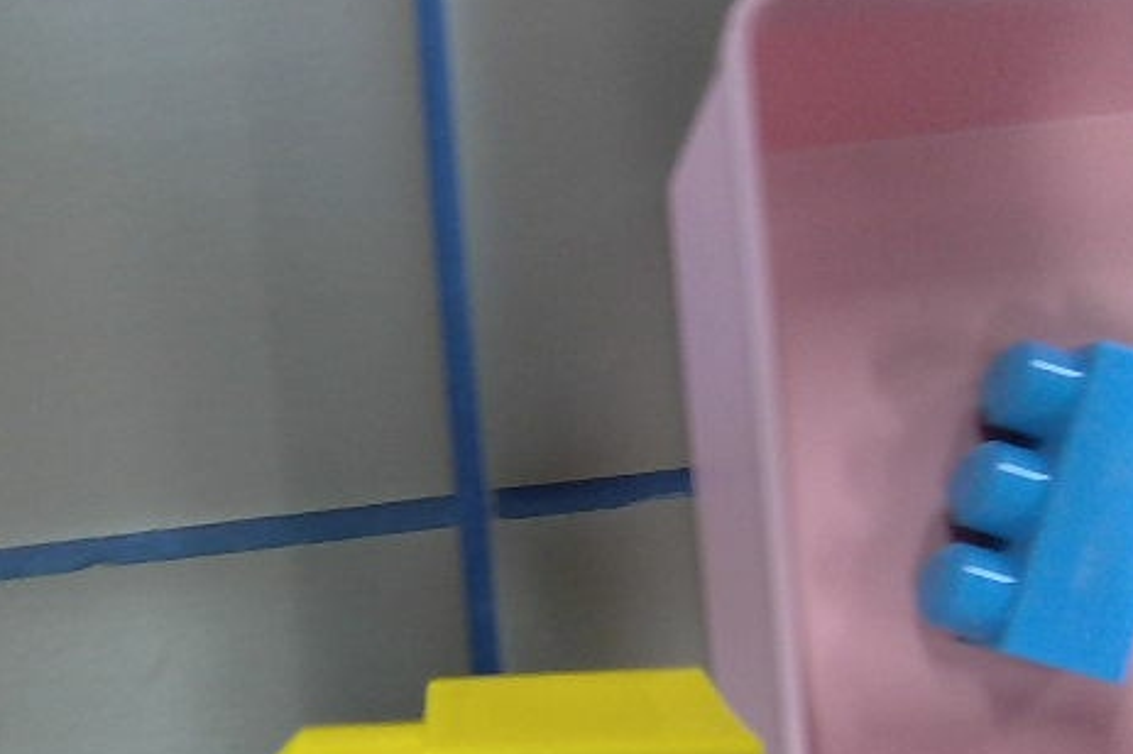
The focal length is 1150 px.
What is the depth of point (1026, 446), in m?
0.37
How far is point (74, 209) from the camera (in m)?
0.38
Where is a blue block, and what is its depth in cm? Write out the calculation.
Location: (1075, 505)
Edge pixels: (1015, 653), (1113, 343)
Apparent size = sqrt((1113 - 1015)**2 + (653 - 343)**2) = 325 px
Real size ~ 9.8 cm
Distance from the camera = focal length * real size / apparent size = 1150 * 9.8 / 325 = 34.7 cm
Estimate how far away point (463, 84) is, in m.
0.38
